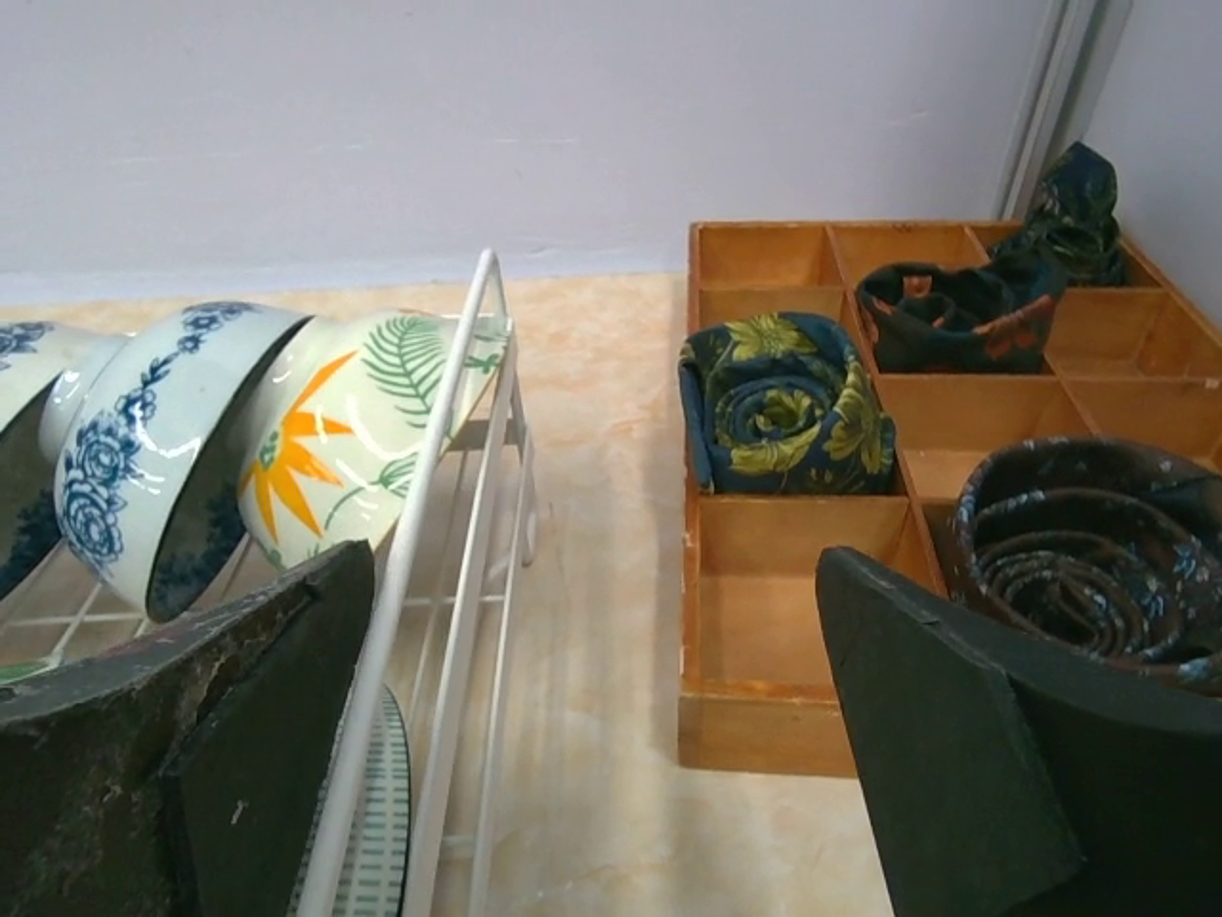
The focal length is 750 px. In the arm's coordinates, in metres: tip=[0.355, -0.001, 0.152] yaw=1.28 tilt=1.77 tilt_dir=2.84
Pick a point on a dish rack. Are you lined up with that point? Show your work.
Dish rack: at (451, 660)
Where the gripper would land, going straight down: (615, 872)
Error right in the picture ≈ -0.033 m
Error up in the picture ≈ 0.003 m
Picture right, in the arm's axes = (cos(yaw), sin(yaw)) = (cos(1.28), sin(1.28)) = (0.287, 0.958)
Picture up, in the arm's axes = (-sin(yaw), cos(yaw)) = (-0.958, 0.287)
Move = error right · picture right + error up · picture up = -0.033 · (0.287, 0.958) + 0.003 · (-0.958, 0.287) = (-0.012, -0.031) m
Goal = tip + move = (0.355, -0.001) + (-0.012, -0.031) = (0.343, -0.032) m
Length of the move = √((-0.012)² + (-0.031)²) = 0.033 m
Lined up (within 0.02 m)? 0.033 ≥ 0.02, so no
